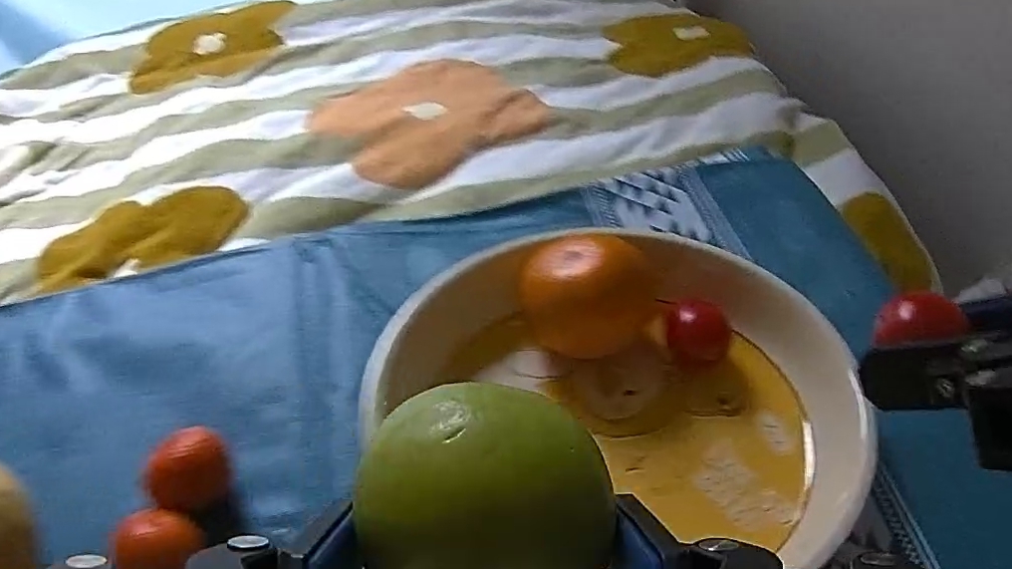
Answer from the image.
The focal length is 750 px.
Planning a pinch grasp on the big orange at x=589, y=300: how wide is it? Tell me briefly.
Edge to edge, the big orange at x=589, y=300 spans 5.8 cm.
